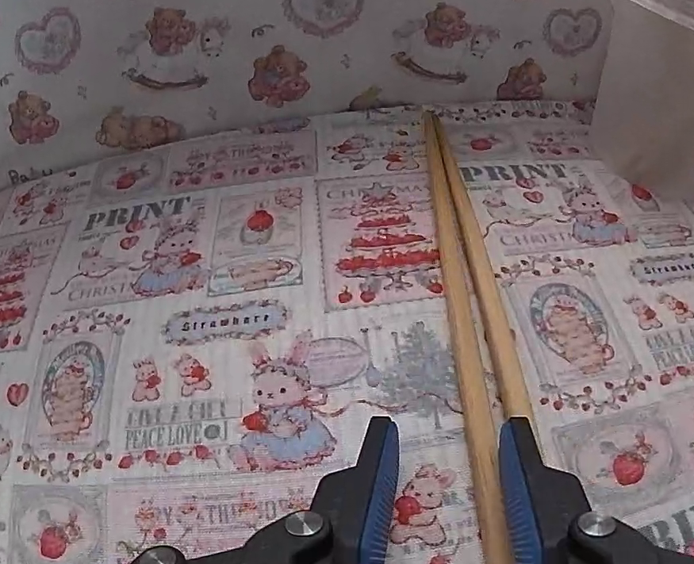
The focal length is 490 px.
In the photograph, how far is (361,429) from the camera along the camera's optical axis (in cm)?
13.4

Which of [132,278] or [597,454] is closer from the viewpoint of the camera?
[597,454]

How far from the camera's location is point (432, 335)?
0.15m

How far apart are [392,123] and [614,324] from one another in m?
0.15

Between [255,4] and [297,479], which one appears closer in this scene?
[297,479]

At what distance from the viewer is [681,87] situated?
156mm

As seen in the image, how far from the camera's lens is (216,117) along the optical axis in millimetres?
233

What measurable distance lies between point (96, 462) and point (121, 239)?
0.324ft

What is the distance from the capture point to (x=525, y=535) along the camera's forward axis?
0.253 ft

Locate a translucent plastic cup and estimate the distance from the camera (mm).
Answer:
(684, 86), 154 mm

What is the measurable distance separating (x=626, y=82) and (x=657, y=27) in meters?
0.04

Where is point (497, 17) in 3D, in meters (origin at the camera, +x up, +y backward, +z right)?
(0.133, -0.208, 0.068)

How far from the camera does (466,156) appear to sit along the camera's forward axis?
21.8cm

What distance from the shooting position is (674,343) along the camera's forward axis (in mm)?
143

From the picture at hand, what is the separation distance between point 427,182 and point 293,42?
3.68 inches

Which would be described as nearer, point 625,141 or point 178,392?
point 178,392

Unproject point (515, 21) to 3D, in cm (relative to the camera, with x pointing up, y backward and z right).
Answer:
(13.3, -21.0, 7.9)

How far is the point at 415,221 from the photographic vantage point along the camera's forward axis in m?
0.19
